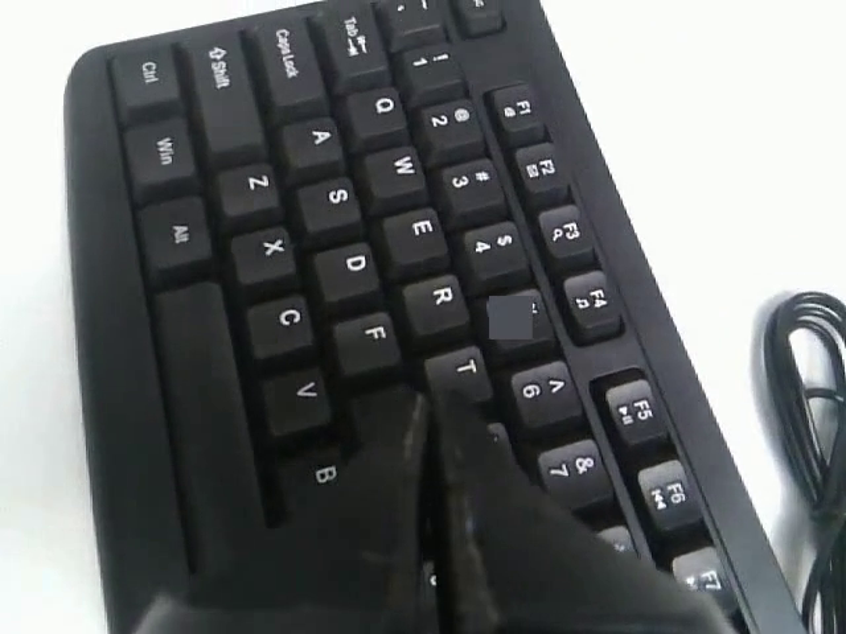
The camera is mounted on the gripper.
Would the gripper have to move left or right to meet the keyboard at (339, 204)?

left

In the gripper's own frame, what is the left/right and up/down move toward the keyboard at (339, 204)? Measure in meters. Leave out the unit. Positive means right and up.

-0.022, 0.036

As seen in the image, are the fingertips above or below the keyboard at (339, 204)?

below

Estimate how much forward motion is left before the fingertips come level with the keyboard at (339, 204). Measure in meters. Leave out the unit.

0.062

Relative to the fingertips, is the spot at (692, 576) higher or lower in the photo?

lower

